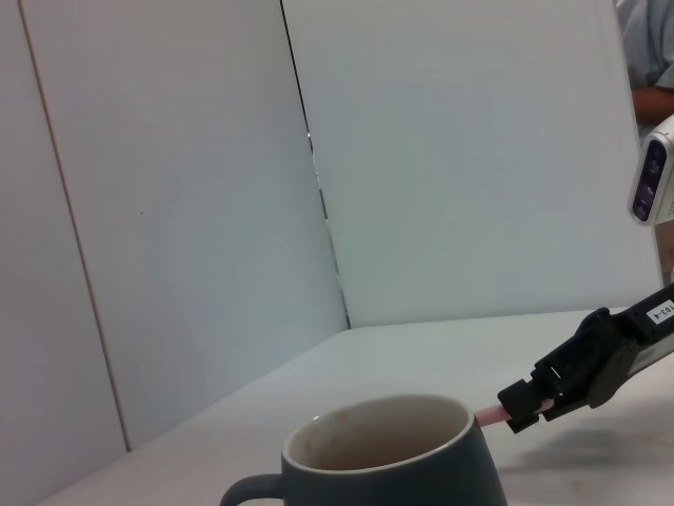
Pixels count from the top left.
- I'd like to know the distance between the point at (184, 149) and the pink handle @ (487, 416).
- About 0.446 meters
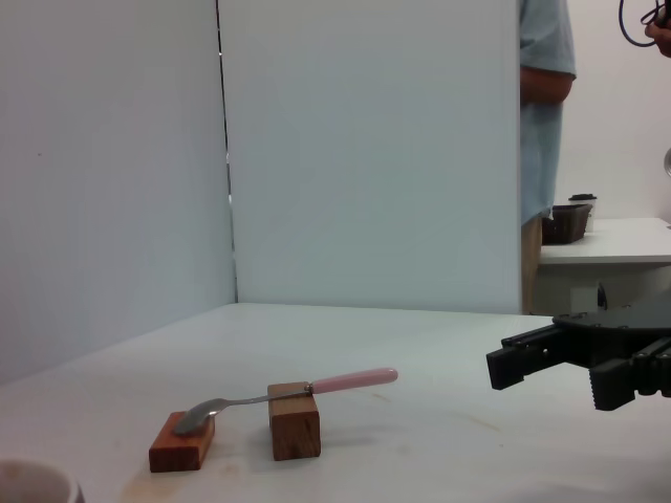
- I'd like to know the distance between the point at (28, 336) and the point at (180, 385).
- About 0.172 meters
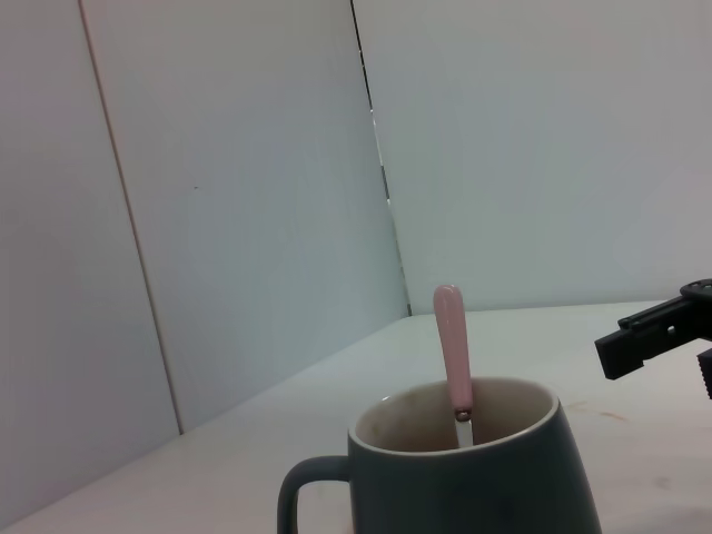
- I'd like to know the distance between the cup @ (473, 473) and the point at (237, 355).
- About 0.479 meters
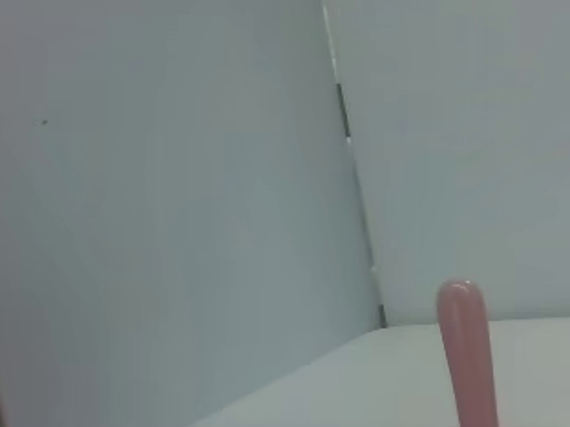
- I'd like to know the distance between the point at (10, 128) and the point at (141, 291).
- About 0.141 meters
